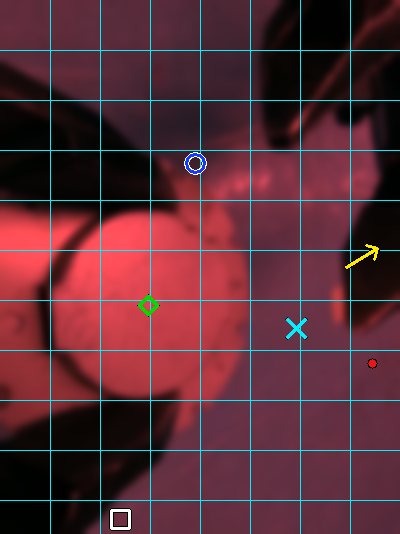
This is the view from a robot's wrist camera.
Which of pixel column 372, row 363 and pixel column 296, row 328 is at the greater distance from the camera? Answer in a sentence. It would be pixel column 372, row 363.
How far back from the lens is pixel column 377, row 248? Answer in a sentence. Its depth is about 10.1cm.
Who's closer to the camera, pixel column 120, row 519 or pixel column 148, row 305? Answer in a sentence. I'd say pixel column 148, row 305.
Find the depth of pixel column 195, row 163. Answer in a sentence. I'd say 16.1cm.
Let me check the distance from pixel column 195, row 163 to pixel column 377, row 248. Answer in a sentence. I'd say 9.4cm.
